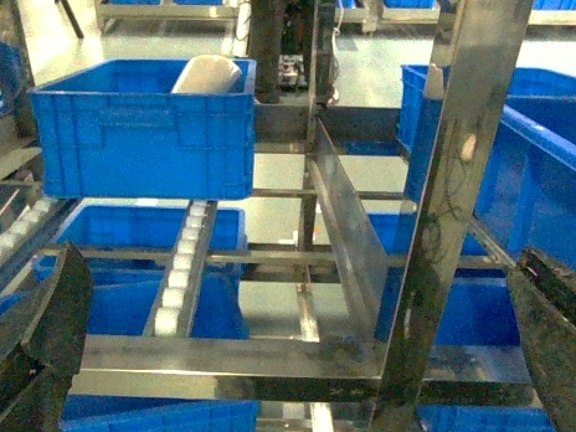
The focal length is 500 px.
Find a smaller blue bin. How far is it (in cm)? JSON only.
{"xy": [144, 142], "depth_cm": 71.4}
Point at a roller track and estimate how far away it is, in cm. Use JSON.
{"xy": [181, 272], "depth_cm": 57.8}
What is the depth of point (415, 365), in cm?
42.4
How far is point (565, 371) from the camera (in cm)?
8.1
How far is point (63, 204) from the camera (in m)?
0.780
